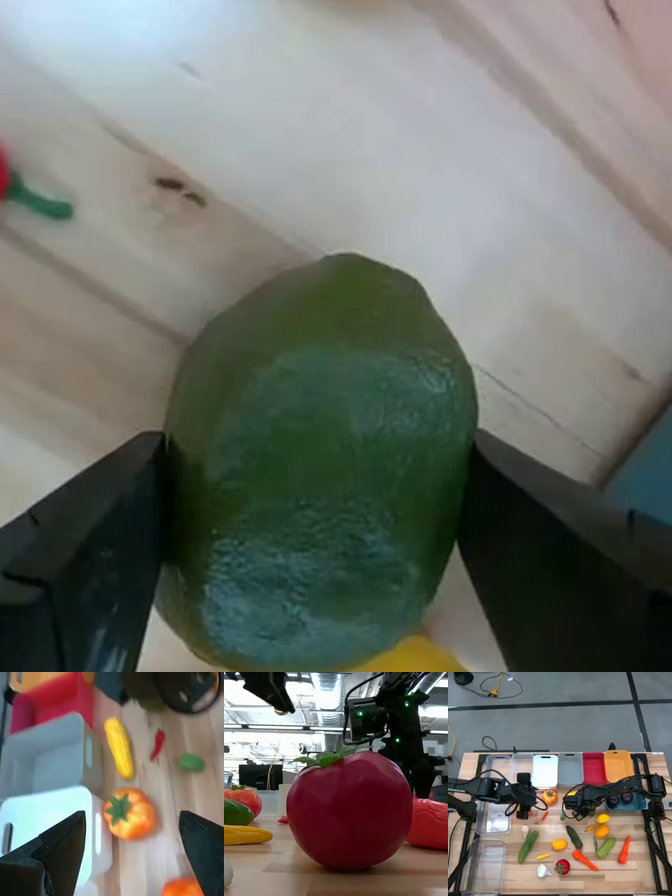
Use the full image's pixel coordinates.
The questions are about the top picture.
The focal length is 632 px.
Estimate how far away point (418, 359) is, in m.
0.096
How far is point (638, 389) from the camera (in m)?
0.159
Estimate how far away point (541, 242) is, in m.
0.140
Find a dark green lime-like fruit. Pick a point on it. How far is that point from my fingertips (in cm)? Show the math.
Where the fingertips would meet: at (309, 459), depth ≈ 10.9 cm
Dark green lime-like fruit: at (318, 465), depth ≈ 9.4 cm
Forward = object depth - fingertip depth = 9.4 - 10.9 = -1.5 cm
Right of the fingertips ≈ 0.0 cm
Down from the fingertips ≈ -0.2 cm
Total distance = sqrt(forward^2 + right^2 + down^2) = sqrt((-1.5)^2 + 0.0^2 + (-0.2)^2) = 1.5 cm
